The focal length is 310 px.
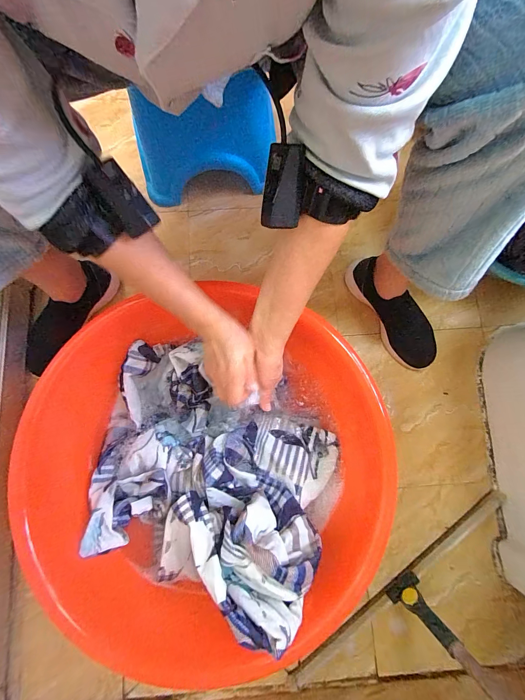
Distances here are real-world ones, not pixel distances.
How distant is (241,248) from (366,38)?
1.661ft

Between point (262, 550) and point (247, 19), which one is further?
point (262, 550)

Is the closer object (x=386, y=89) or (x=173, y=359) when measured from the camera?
(x=386, y=89)

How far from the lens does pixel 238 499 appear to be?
51.1 centimetres

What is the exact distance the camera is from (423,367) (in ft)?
1.970

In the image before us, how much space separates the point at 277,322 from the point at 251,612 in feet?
1.209

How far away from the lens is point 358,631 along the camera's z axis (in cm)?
55.2

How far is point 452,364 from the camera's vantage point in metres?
0.624

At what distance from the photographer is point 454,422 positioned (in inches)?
23.83

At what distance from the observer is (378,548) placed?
41.9 cm

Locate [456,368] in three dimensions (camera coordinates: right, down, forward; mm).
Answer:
(389, 38, 624)

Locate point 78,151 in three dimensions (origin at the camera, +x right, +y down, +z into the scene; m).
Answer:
(-0.163, -0.176, 0.275)

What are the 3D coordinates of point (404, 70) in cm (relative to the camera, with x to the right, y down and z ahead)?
(9.0, -17.7, 19.6)

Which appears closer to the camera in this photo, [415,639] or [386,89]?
[386,89]

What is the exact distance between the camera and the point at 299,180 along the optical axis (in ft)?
0.935

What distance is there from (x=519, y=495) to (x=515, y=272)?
392mm

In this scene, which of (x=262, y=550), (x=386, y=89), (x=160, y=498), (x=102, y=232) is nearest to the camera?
(x=386, y=89)

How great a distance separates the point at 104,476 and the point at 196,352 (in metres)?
0.263

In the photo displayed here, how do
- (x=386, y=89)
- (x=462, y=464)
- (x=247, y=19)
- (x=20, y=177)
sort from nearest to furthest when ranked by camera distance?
(x=247, y=19), (x=386, y=89), (x=20, y=177), (x=462, y=464)

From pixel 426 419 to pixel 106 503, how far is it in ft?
1.935

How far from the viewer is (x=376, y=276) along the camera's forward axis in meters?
0.568

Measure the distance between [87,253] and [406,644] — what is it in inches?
31.35

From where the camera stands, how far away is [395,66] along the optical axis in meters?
0.192
